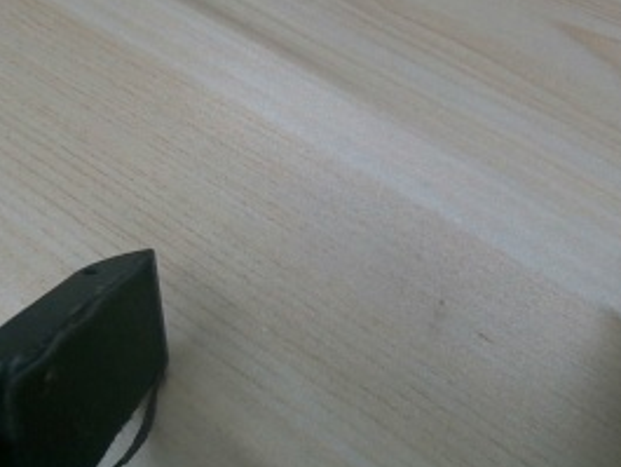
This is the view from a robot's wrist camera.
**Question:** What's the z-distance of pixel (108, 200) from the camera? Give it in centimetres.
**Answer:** The camera is 12.1 centimetres from pixel (108, 200).

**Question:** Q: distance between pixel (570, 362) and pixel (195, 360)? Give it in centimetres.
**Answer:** Straight line: 7.3 centimetres.

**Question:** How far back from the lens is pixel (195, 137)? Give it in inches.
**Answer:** About 5.0 inches from the camera.

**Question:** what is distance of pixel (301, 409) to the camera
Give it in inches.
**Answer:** Maybe 3.8 inches.

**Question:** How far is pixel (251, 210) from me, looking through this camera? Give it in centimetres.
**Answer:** 11.6 centimetres, roughly.

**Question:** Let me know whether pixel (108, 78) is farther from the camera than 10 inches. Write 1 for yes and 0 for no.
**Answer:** 0

